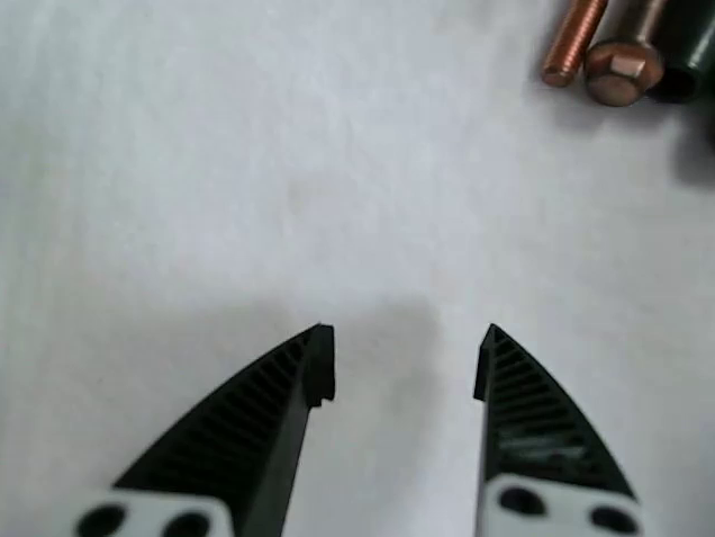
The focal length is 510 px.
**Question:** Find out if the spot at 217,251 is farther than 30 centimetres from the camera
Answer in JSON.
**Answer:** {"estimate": false}

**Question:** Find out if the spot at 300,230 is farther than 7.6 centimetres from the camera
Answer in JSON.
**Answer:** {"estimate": true}

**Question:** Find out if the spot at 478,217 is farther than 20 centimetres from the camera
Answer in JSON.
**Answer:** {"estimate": false}

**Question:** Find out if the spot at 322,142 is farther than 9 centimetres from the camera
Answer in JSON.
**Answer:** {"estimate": true}

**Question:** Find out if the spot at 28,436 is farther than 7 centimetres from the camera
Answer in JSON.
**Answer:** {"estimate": true}

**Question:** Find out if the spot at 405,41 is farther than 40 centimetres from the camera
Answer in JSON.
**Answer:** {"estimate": false}

